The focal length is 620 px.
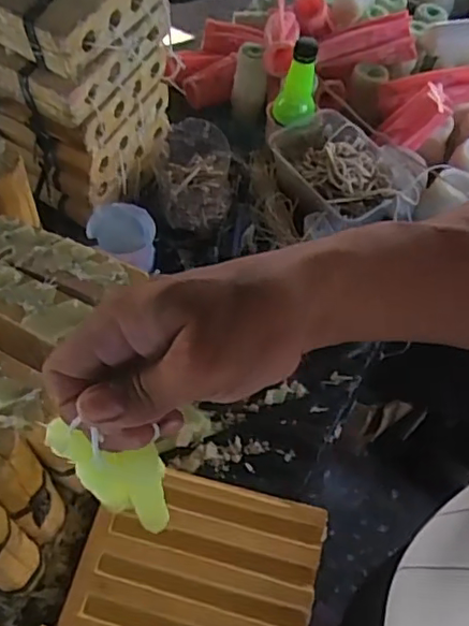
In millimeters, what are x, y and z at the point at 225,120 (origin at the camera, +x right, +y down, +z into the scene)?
(-14, -307, 997)

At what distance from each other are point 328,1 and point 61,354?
905 millimetres

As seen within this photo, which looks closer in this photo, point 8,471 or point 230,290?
point 230,290

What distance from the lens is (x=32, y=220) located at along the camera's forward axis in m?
0.648

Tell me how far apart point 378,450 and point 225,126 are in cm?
85.1

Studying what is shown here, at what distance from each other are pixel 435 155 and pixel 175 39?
1965mm

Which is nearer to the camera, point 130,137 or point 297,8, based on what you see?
point 130,137

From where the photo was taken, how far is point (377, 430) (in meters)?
1.382

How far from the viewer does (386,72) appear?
0.910 m

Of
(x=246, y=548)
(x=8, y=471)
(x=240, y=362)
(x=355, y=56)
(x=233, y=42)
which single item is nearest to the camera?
(x=240, y=362)

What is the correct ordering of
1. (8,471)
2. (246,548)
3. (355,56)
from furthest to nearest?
(355,56), (246,548), (8,471)

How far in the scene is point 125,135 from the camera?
75.2 cm

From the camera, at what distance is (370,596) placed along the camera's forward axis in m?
1.332

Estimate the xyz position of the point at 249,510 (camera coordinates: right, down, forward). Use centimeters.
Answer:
(1.4, 19.2, 60.9)

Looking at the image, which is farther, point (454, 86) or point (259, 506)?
point (454, 86)

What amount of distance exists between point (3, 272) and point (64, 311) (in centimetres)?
7.0

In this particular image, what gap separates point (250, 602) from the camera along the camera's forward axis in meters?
0.570

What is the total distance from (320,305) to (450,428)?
1.043 metres

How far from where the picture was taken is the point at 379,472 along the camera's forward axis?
4.884 ft

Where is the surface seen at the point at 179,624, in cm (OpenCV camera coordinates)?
(-4.9, 27.8, 55.9)

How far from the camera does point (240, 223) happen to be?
32.54 inches

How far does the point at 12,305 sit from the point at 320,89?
0.616m

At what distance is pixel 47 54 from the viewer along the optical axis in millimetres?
613
